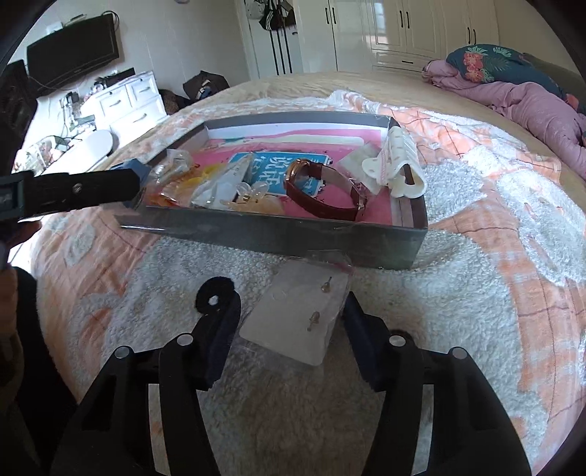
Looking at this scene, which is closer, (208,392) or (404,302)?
(208,392)

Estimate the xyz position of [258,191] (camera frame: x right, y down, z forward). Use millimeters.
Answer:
(-24, -37, 164)

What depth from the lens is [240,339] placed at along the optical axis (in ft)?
0.374

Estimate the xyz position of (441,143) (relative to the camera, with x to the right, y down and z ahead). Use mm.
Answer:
(218, -141, 251)

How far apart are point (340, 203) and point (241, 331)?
0.130 metres

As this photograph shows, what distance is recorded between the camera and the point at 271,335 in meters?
0.111

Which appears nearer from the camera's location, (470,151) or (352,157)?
(352,157)

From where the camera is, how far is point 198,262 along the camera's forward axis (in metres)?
0.161

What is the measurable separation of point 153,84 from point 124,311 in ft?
5.882

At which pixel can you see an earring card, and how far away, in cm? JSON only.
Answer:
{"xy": [300, 311], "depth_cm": 11.8}

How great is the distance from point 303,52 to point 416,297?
9.214 ft

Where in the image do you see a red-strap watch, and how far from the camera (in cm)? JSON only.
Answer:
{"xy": [322, 194], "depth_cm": 19.8}

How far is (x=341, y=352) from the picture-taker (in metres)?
0.104

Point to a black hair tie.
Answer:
(215, 298)

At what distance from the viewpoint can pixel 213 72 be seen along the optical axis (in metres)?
2.035

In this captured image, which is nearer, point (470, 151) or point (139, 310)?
point (139, 310)

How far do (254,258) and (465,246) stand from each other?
15.8 cm

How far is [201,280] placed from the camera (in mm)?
149

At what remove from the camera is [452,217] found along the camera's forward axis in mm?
156

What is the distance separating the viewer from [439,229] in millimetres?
151
